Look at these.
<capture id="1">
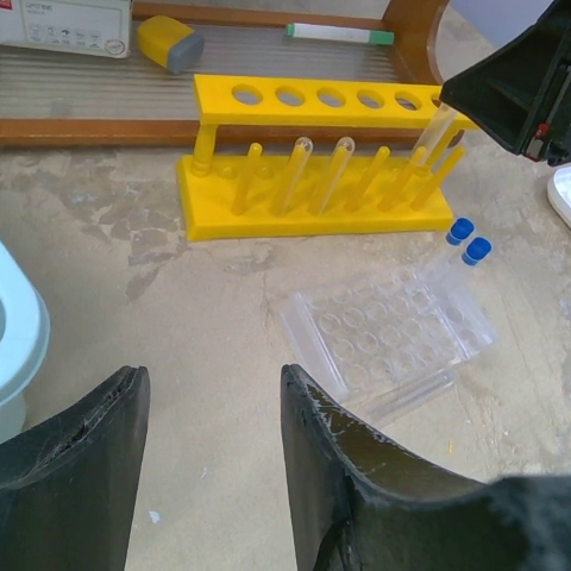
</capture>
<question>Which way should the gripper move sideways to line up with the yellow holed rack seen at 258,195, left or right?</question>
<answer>Right</answer>
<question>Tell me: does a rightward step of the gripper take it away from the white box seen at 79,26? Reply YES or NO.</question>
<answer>YES</answer>
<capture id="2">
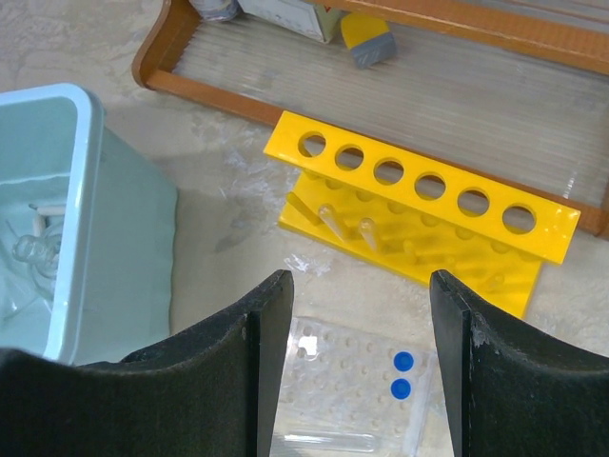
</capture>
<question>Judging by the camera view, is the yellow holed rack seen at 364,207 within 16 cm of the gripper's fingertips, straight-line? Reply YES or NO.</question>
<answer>NO</answer>
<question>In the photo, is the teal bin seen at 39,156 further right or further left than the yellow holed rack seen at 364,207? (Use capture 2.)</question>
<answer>Left</answer>
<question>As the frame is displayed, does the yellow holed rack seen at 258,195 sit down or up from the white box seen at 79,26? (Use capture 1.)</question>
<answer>Down</answer>
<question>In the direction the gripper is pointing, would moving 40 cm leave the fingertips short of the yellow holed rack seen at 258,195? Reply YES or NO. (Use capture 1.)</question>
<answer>NO</answer>
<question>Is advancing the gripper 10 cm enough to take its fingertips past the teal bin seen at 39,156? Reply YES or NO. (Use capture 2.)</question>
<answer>NO</answer>
